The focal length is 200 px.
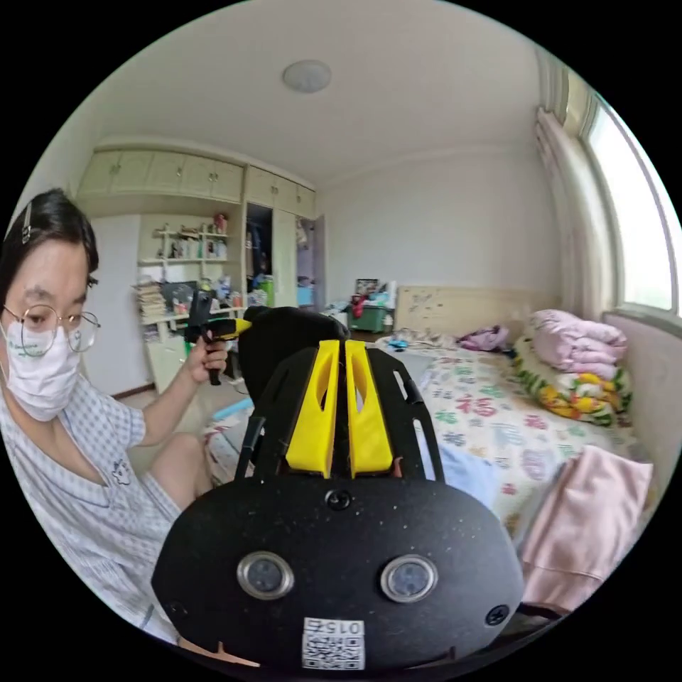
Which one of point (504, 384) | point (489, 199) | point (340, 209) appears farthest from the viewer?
point (340, 209)

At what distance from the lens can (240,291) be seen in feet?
7.403

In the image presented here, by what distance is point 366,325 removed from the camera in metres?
2.400

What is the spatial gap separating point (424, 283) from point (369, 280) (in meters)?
0.756

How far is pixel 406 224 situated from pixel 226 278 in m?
2.467

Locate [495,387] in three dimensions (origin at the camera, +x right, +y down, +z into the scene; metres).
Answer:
(0.870, 0.234, 0.889)

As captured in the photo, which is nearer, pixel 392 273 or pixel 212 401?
pixel 212 401

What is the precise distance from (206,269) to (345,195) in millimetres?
2334

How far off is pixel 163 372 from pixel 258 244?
1936 millimetres

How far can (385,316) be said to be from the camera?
7.737ft

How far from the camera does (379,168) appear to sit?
2220 millimetres

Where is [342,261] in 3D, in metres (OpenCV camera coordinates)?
(0.063, -1.240, 2.834)

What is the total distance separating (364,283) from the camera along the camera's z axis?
2.699m

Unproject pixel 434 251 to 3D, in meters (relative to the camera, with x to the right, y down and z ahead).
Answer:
(1.165, -1.132, 2.100)

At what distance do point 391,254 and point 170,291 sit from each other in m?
2.761

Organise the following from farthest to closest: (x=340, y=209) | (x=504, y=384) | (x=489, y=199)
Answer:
(x=340, y=209) > (x=489, y=199) > (x=504, y=384)

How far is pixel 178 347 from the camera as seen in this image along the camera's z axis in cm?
175.0

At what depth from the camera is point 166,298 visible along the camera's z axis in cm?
173.6

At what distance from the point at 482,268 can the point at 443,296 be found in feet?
1.874

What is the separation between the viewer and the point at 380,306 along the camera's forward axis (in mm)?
2291

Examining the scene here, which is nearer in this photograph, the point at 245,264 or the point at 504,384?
the point at 504,384

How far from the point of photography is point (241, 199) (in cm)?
199.3

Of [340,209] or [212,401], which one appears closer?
[212,401]
